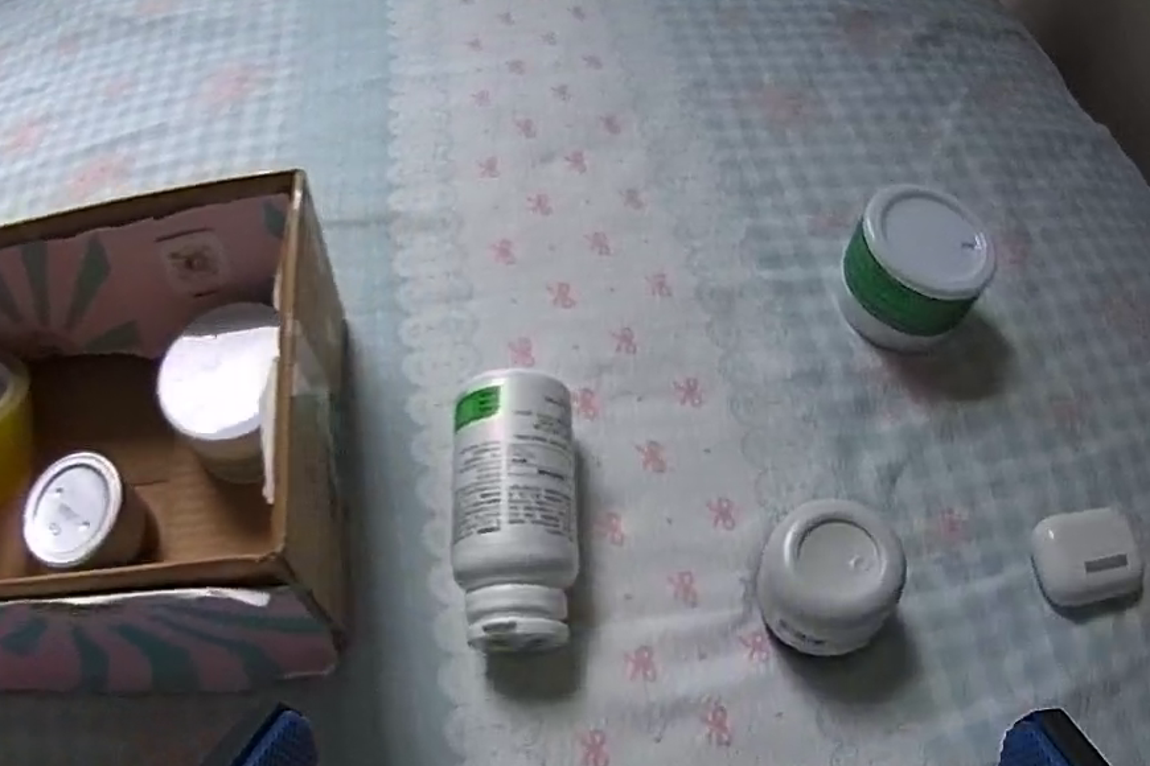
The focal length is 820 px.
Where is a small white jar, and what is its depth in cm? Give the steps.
Location: (830, 579)
Endpoints: (802, 656), (856, 502)
Size in the image = √((856 − 802)² + (656 − 502)²) = 163 px
Real size ≈ 6.3 cm
Distance from the camera = focal length × real size / size in the image = 820 × 6.3 / 163 = 31.7 cm
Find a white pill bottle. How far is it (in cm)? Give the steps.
Location: (517, 493)
Endpoints: (515, 367), (515, 651)
Size in the image = 651 − 367 = 284 px
Real size ≈ 11.0 cm
Distance from the camera = focal length × real size / size in the image = 820 × 11.0 / 284 = 31.8 cm
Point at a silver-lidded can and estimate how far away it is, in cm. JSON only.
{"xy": [74, 513], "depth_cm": 27.5}
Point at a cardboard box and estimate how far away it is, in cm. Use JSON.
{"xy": [292, 414], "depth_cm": 24.7}
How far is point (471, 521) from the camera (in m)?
0.30
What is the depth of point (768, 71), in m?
0.48
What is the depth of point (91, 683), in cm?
27.1
